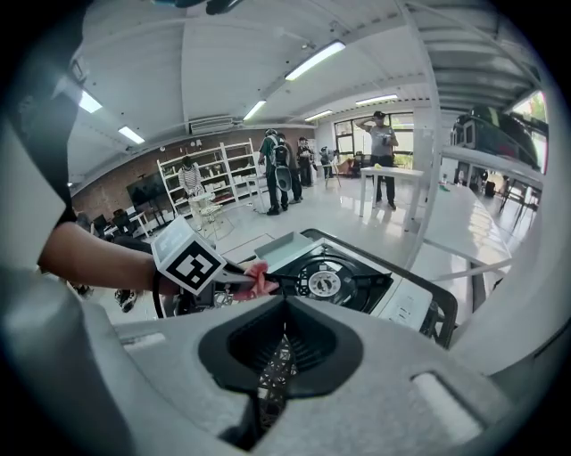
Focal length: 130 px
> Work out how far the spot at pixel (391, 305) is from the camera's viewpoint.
18.9 cm.
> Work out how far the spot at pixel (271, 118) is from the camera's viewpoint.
415.3 cm.
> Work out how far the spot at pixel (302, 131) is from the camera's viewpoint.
494.1 cm.
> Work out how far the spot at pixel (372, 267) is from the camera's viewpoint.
27.9 cm.
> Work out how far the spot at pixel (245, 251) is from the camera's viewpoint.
173.5 cm.
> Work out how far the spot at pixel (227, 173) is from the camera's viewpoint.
390.2 cm.
